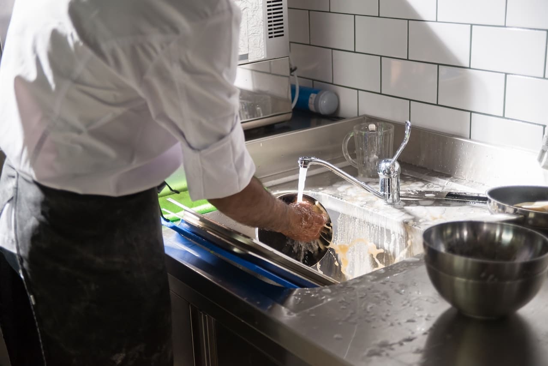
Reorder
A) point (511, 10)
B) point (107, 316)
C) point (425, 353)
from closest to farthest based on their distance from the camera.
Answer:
point (425, 353) → point (107, 316) → point (511, 10)

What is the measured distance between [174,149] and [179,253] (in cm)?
22

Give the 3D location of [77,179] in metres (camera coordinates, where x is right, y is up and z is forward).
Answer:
(-0.27, 0.00, 0.85)

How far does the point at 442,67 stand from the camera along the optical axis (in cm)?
140

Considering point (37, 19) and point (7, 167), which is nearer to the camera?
point (37, 19)

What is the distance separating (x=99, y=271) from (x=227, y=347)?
0.25 metres

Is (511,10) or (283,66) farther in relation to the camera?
(283,66)

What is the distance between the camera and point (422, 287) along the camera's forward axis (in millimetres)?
886

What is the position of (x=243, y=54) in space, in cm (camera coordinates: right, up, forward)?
(-8, 32, 156)

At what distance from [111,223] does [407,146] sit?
85 centimetres

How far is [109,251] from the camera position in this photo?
0.91m

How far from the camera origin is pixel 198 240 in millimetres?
1130

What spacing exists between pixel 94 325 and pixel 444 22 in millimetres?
959

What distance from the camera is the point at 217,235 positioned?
1104 millimetres

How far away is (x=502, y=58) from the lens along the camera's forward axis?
50.0 inches

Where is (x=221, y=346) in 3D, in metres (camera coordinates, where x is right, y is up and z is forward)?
(-0.09, -0.27, 1.03)

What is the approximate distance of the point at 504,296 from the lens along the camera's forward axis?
0.75m

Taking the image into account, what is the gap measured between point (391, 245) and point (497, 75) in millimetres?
418

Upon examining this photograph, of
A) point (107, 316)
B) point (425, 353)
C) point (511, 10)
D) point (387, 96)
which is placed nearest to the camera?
point (425, 353)

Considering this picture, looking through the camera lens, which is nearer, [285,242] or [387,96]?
[285,242]

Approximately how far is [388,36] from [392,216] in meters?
0.51

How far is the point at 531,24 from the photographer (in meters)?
1.19

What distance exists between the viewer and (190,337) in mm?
1114
